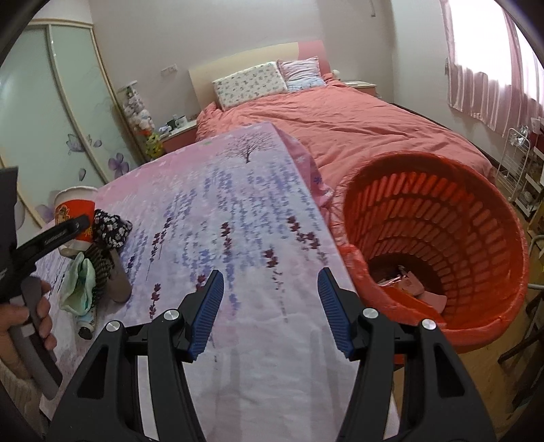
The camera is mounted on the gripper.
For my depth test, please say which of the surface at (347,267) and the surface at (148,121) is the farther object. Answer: The surface at (148,121)
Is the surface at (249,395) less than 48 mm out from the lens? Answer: No
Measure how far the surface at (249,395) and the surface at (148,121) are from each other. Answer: 2370 mm
